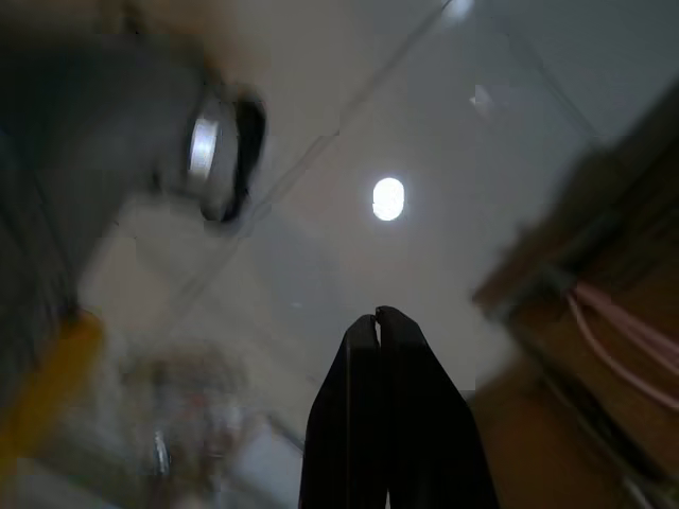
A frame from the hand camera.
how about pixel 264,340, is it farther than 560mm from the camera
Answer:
Yep
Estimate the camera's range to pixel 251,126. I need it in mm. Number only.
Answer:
603
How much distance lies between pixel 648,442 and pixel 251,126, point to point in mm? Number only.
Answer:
585
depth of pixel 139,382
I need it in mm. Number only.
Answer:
742
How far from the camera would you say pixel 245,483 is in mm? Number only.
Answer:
759
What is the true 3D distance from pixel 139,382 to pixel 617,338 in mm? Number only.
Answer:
722
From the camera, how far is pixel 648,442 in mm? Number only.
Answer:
413
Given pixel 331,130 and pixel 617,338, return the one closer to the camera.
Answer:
pixel 617,338
